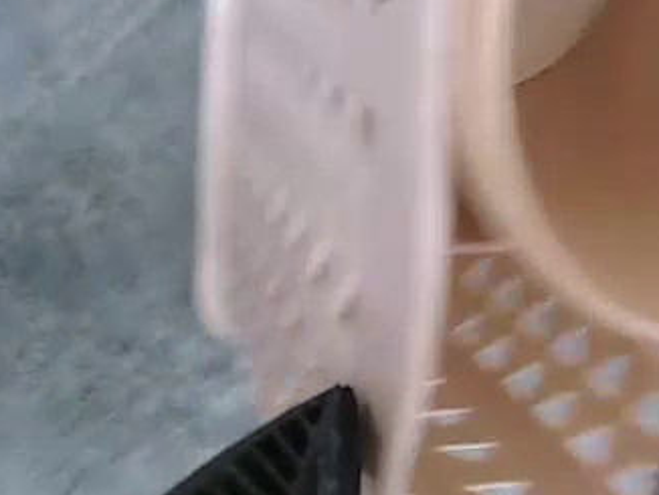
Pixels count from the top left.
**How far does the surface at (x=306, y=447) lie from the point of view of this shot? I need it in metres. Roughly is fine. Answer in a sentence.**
The z-distance from the camera to the surface at (x=306, y=447) is 0.12 m.

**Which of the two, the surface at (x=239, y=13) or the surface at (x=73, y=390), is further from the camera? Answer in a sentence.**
Comparing the surface at (x=239, y=13) with the surface at (x=73, y=390), the object at greater depth is the surface at (x=73, y=390).

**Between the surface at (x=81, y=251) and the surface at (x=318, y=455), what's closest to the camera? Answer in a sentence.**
Weighing the surface at (x=81, y=251) against the surface at (x=318, y=455) for camera distance, the nearer is the surface at (x=318, y=455).

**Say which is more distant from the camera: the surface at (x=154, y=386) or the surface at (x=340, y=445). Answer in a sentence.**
Comparing the surface at (x=154, y=386) with the surface at (x=340, y=445), the object at greater depth is the surface at (x=154, y=386).

